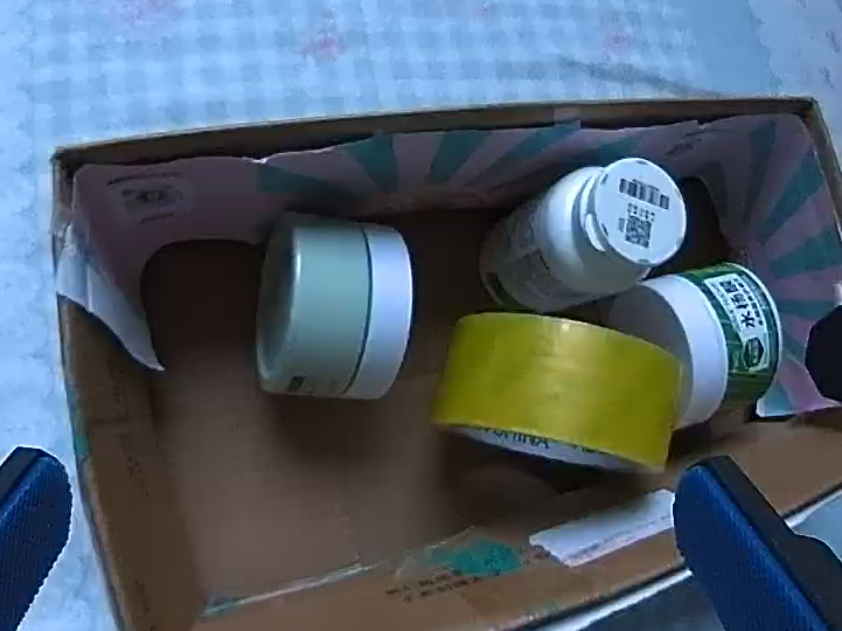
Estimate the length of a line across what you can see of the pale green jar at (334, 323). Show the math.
Actual size ≈ 6.2 cm
Opposite edges: (327, 399), (344, 221)
Apparent size = √((344 - 327)² + (399 - 221)²) = 179 px
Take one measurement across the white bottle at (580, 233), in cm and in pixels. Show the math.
Actual size ≈ 4.5 cm
Opposite edges: (547, 188), (622, 291)
Apparent size = √((622 - 547)² + (291 - 188)²) = 127 px
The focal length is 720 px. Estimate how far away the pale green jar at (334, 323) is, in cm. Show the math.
Depth = focal length × actual size / apparent size = 720 × 6.2 / 179 = 24.9 cm
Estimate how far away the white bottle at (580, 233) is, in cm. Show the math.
Depth = focal length × actual size / apparent size = 720 × 4.5 / 127 = 25.5 cm
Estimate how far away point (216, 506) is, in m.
0.270
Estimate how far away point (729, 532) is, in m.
0.092
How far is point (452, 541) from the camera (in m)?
0.268
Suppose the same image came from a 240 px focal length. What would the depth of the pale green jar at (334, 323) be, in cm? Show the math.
Depth = focal length × actual size / apparent size = 240 × 6.2 / 179 = 8.3 cm
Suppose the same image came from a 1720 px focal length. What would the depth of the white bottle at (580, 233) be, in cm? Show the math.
Depth = focal length × actual size / apparent size = 1720 × 4.5 / 127 = 60.9 cm
